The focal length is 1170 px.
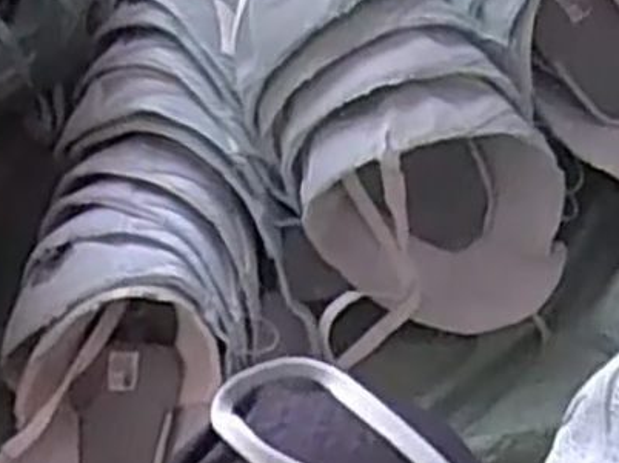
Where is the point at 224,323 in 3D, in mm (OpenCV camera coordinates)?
(-55, 59, 758)

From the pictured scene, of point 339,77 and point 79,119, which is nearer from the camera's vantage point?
point 339,77

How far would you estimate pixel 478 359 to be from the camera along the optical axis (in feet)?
2.759

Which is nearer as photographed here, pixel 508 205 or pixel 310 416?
pixel 310 416

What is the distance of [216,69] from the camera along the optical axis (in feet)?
2.748

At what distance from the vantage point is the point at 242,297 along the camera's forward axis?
796mm

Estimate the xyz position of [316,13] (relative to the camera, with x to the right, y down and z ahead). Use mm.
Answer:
(5, -136, 742)

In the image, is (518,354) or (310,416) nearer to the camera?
(310,416)

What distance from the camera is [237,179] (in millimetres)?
820

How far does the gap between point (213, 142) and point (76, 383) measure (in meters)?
0.193

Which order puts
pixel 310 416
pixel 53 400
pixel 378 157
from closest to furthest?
pixel 310 416 < pixel 378 157 < pixel 53 400

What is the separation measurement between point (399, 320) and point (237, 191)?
0.494ft

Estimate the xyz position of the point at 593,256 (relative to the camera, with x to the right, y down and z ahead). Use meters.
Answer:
(0.213, 0.018, 0.869)

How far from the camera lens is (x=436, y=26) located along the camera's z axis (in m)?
0.761

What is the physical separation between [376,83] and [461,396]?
0.782ft

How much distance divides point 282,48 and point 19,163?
0.307 metres

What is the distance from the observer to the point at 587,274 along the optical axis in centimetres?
86.5

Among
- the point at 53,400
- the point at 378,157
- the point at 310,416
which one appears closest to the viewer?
the point at 310,416

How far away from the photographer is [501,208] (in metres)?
0.843

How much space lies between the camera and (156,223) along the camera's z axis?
2.553 ft

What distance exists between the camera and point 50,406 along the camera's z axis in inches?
32.24

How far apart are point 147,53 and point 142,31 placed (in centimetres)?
2.2

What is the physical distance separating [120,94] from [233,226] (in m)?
0.124
